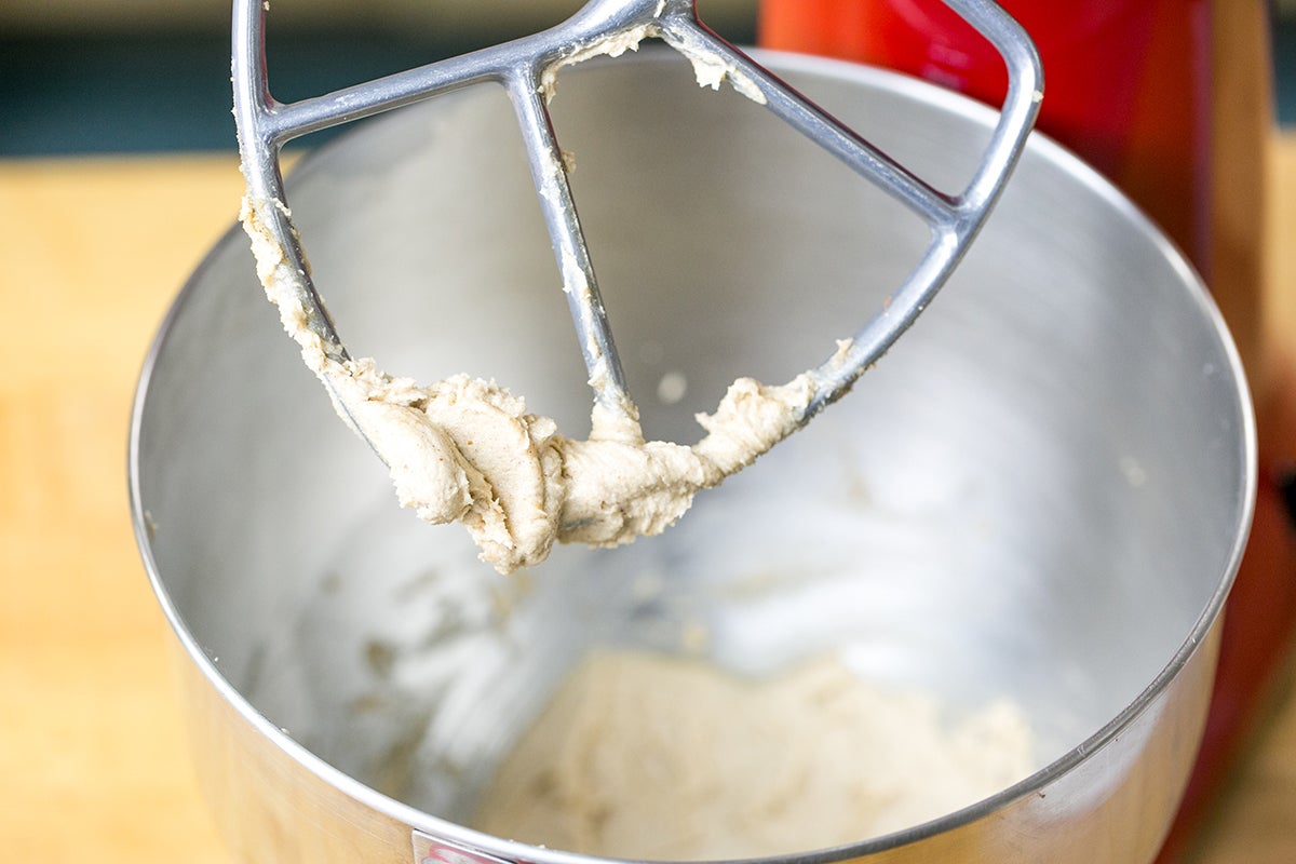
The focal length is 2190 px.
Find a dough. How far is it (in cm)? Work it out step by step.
Position in the image: (520, 446)
Edge pixels: (306, 364), (714, 485)
Span in pixels = sqrt((714 - 306)^2 + (485 - 364)^2) = 426 px
Real span ≈ 7.2 cm
Distance from the camera = focal length * real span / span in pixels = 2190 * 7.2 / 426 = 37.0 cm
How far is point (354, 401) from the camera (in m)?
0.36
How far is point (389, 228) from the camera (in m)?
0.48
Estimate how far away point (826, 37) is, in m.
0.46
